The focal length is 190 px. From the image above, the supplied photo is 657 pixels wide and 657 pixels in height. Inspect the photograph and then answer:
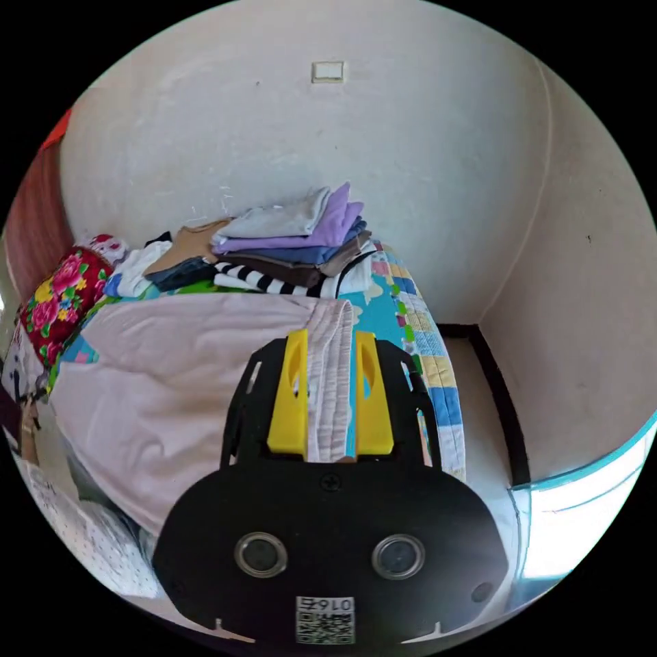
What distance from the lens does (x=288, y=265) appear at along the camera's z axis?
0.372 m

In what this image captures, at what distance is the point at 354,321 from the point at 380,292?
4.52 inches

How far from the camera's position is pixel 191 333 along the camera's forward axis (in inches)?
12.93

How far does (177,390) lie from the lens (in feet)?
0.765

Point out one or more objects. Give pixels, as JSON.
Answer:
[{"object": "ribbed waistband", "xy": [329, 382]}]

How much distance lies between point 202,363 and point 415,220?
78.6 cm

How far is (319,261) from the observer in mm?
345

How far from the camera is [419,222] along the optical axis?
2.027ft

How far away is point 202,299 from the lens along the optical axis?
0.404 m

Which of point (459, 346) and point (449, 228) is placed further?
point (459, 346)

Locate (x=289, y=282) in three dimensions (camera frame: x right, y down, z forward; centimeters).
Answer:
(-8.6, -10.5, 38.2)

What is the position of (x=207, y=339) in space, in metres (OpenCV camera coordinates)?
(-0.232, 0.011, 0.315)

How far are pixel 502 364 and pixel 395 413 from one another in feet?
3.911

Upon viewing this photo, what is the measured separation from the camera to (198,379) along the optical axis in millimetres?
253

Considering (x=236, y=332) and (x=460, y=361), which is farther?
(x=460, y=361)

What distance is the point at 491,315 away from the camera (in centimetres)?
90.0

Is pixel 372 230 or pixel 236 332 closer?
pixel 236 332

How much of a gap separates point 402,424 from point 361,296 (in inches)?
14.42
